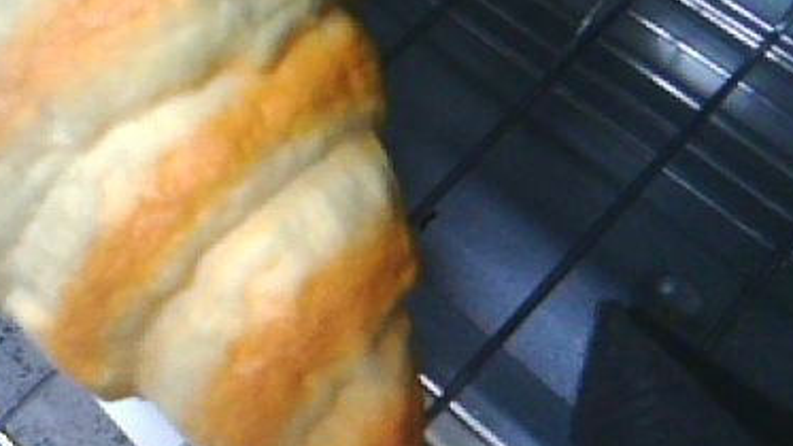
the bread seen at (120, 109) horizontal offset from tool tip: 2 cm left
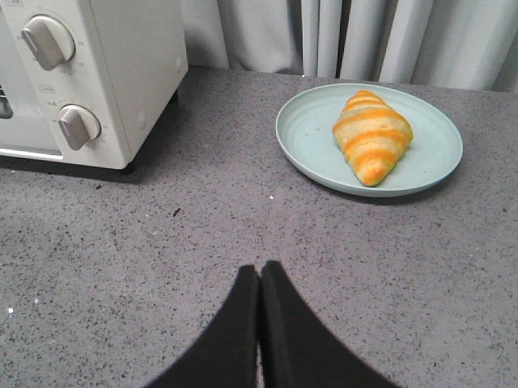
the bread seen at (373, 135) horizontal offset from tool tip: 12 cm right
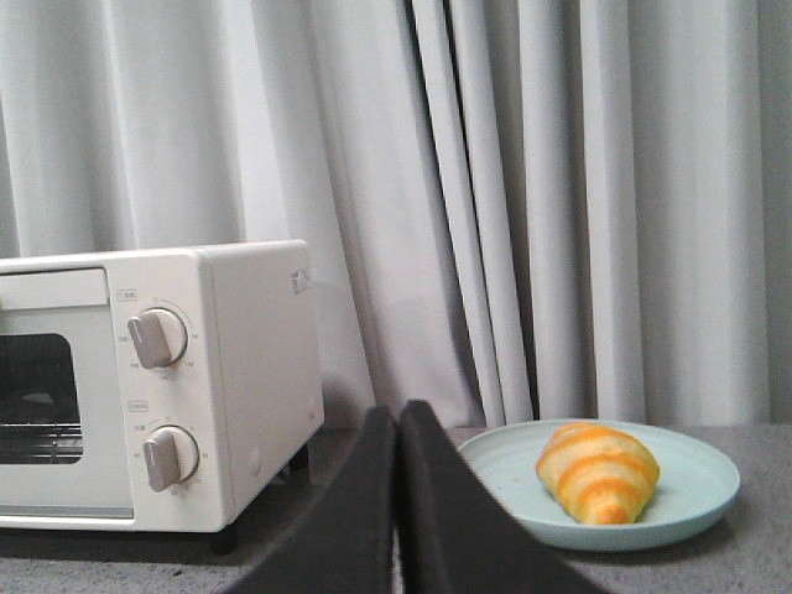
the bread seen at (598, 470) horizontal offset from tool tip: 14 cm right
